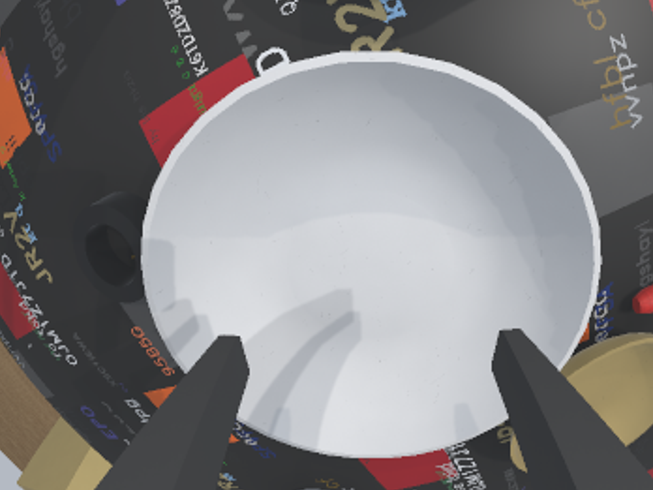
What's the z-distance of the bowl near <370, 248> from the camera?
~15.0 cm
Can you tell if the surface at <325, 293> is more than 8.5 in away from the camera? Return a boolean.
false
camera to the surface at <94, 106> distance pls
~14.1 cm
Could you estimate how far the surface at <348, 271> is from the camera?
~15.5 cm
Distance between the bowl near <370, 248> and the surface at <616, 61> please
~13.7 cm
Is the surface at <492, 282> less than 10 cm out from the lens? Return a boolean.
false
